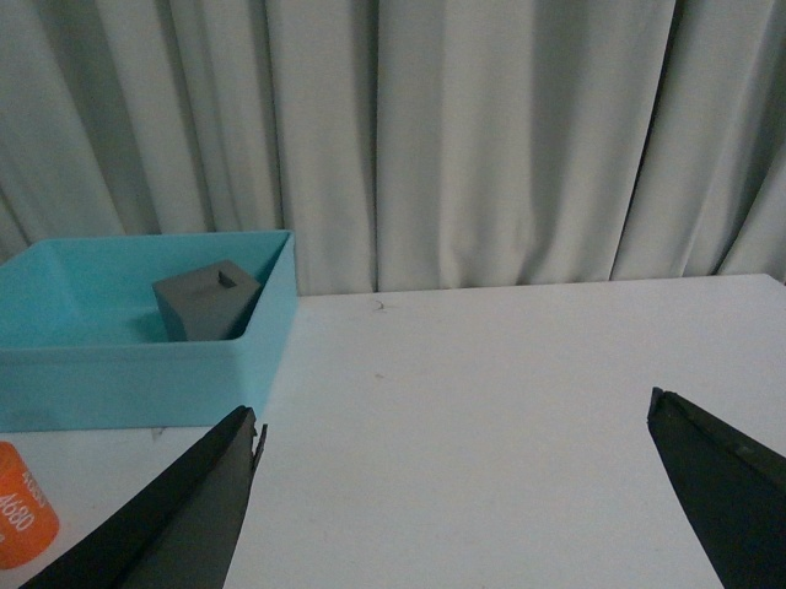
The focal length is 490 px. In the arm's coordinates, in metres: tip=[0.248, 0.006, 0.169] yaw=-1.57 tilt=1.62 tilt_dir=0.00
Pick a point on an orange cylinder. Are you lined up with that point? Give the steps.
Orange cylinder: pixel (28, 520)
Spot straight below the gripper: below the image
Gap right in the image ≈ -0.270 m
Gap up in the image ≈ 0.150 m
Image right, in the arm's axes = (cos(yaw), sin(yaw)) = (cos(-1.57), sin(-1.57)) = (0.001, -1.000)
Image up, in the arm's axes = (-sin(yaw), cos(yaw)) = (1.000, 0.001)
Move = gap right · image right + gap up · image up = -0.270 · (0.001, -1.000) + 0.150 · (1.000, 0.001) = (0.150, 0.270) m
New position = tip + move = (0.248, 0.006) + (0.150, 0.270) = (0.398, 0.276) m
Length of the move = √(0.150² + 0.270²) = 0.309 m
Lined up (within 0.02 m)? 0.309 ≥ 0.02, so no
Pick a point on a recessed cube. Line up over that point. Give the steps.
Recessed cube: pixel (205, 303)
Spot straight below the gripper: below the image
Gap right in the image ≈ -0.203 m
Gap up in the image ≈ 0.356 m
Image right, in the arm's axes = (cos(yaw), sin(yaw)) = (cos(-1.57), sin(-1.57)) = (0.001, -1.000)
Image up, in the arm's axes = (-sin(yaw), cos(yaw)) = (1.000, 0.001)
Move = gap right · image right + gap up · image up = -0.203 · (0.001, -1.000) + 0.356 · (1.000, 0.001) = (0.356, 0.203) m
New position = tip + move = (0.248, 0.006) + (0.356, 0.203) = (0.604, 0.209) m
Length of the move = √(0.356² + 0.203²) = 0.410 m
Lined up before the move (within 0.02 m)? 0.410 ≥ 0.02, so no
